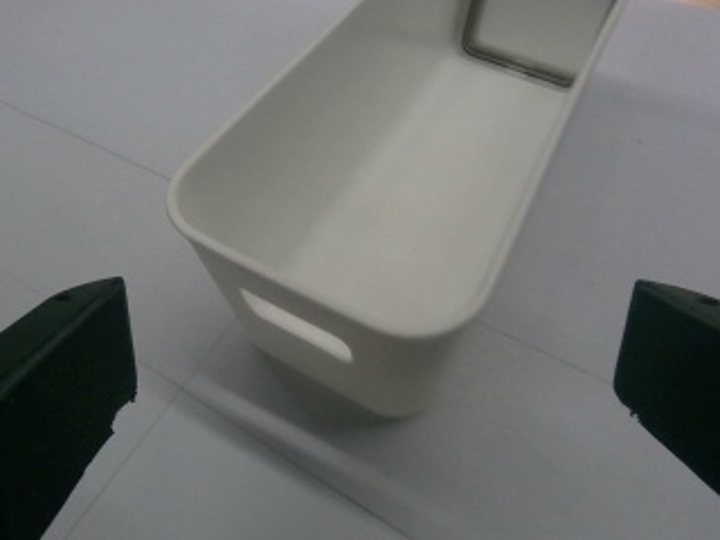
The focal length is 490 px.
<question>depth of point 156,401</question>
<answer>0.21 m or so.</answer>
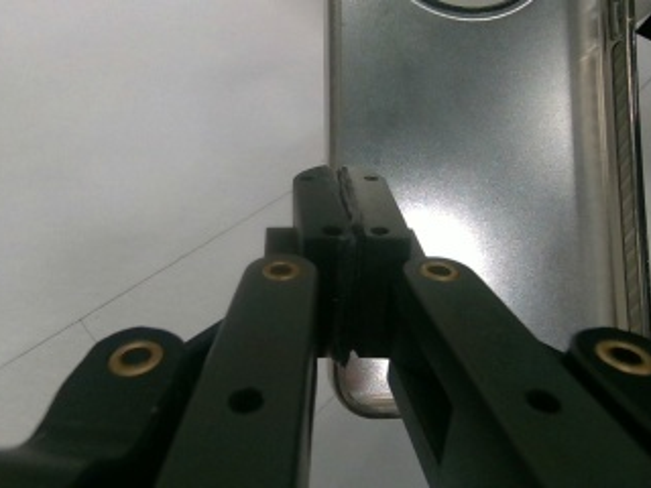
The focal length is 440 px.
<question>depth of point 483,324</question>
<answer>0.07 m or so.</answer>
